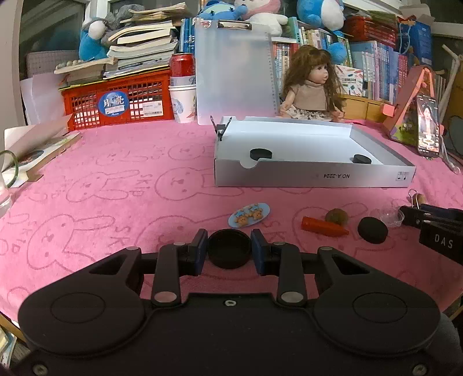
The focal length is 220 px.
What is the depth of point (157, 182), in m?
0.265
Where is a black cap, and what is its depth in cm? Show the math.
Position in the image: (229, 252)
Edges: (229, 228), (229, 269)
Span in pixels = 269 - 228 = 41 px
Real span ≈ 3.2 cm
Distance = focal length * real span / span in pixels = 220 * 3.2 / 41 = 17.2 cm
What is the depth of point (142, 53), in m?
0.485
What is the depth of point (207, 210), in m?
0.218
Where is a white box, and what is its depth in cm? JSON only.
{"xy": [312, 177], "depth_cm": 24.7}
